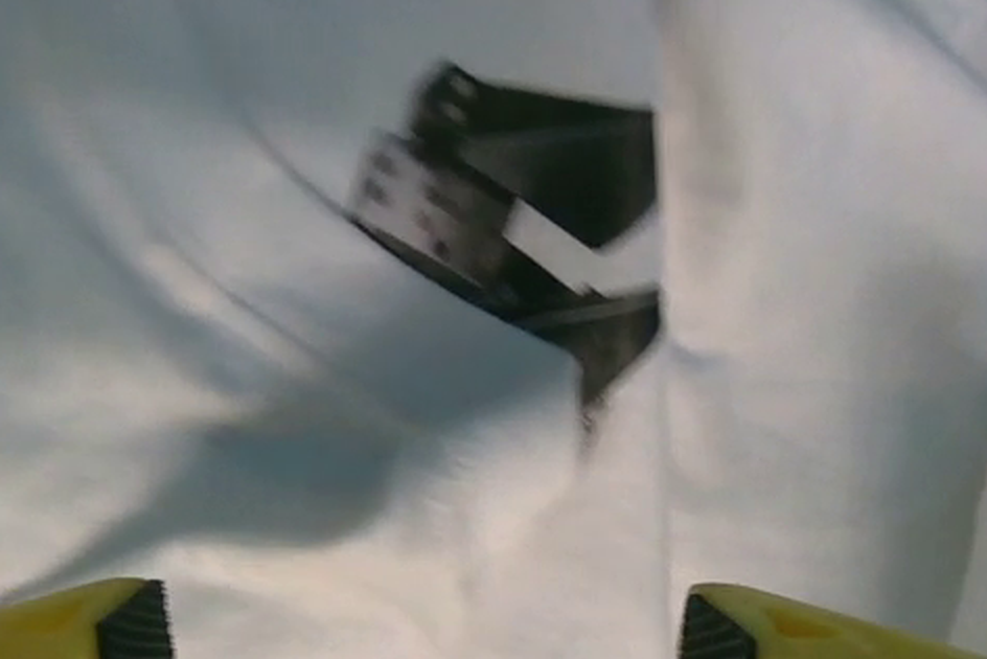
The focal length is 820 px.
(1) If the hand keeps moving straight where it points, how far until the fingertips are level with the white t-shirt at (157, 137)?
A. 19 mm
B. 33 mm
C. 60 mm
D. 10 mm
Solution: C.
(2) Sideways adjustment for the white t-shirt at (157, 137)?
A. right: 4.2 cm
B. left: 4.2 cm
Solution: B.
